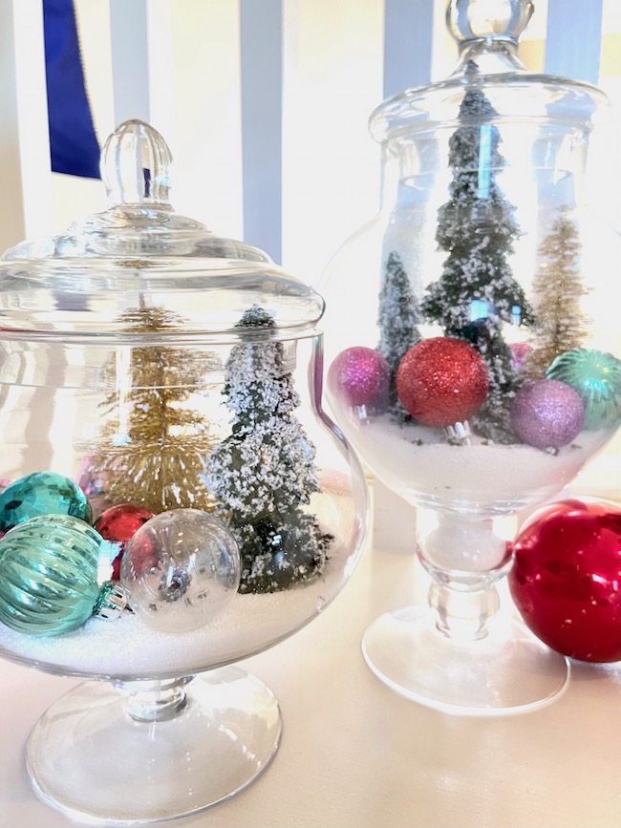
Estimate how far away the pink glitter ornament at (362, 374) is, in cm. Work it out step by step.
Endpoints: (358, 346), (358, 407)
True size: about 4.0 cm
Size in pixels = 407 - 346 = 61 px
Focal length: about 690 px
Distance = focal length * true size / size in pixels = 690 * 4.0 / 61 = 45.2 cm
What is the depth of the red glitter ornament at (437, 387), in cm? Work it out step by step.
Endpoints: (395, 383), (489, 383)
True size: about 5.3 cm
Size in pixels = 489 - 395 = 94 px
Distance = focal length * true size / size in pixels = 690 * 5.3 / 94 = 38.9 cm
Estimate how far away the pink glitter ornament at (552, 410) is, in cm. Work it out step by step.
Endpoints: (510, 414), (584, 414)
True size: about 4.2 cm
Size in pixels = 584 - 510 = 74 px
Distance = focal length * true size / size in pixels = 690 * 4.2 / 74 = 39.2 cm
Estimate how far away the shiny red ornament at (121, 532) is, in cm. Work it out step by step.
Endpoints: (149, 511), (112, 580)
True size: about 3.5 cm
Size in pixels = sqrt((149 - 112)^2 + (580 - 511)^2) = 78 px
Distance = focal length * true size / size in pixels = 690 * 3.5 / 78 = 31.0 cm
